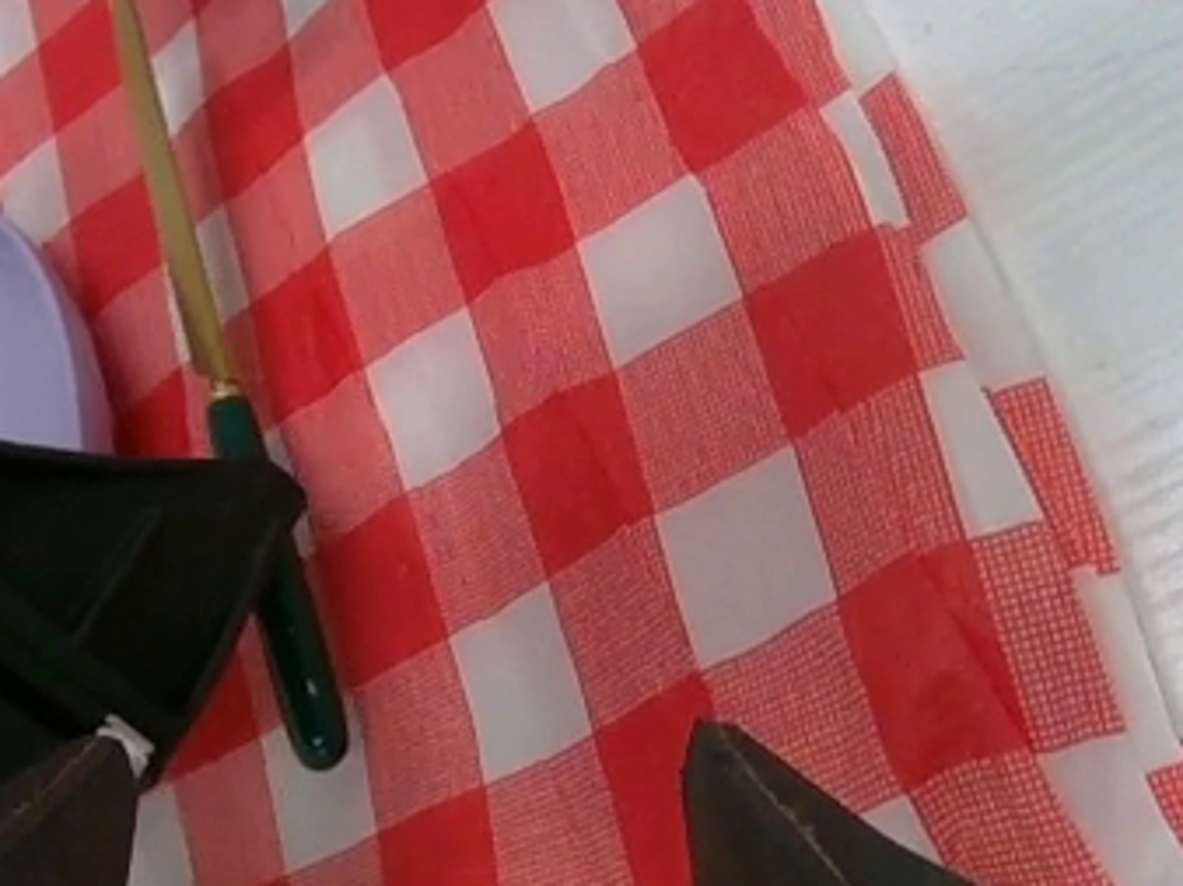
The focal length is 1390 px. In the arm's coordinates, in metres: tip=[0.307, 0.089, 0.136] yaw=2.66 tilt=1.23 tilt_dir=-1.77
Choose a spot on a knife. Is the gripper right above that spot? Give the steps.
Knife: pixel (288, 621)
Where the gripper would land: (820, 822)
Error right in the picture ~ -0.103 m
Error up in the picture ~ 0.046 m
Picture right, in the arm's axes = (cos(yaw), sin(yaw)) = (cos(2.66), sin(2.66)) = (-0.886, 0.463)
Picture up, in the arm's axes = (-sin(yaw), cos(yaw)) = (-0.463, -0.886)
Move = error right * picture right + error up * picture up = -0.103 * (-0.886, 0.463) + 0.046 * (-0.463, -0.886) = (0.070, -0.088) m
Target = tip + move = (0.307, 0.089) + (0.070, -0.088) = (0.377, 0.001) m
Length of the move = sqrt(0.070**2 + (-0.088)**2) = 0.112 m
Lined up (within 0.02 m)? 0.112 >= 0.02, so no
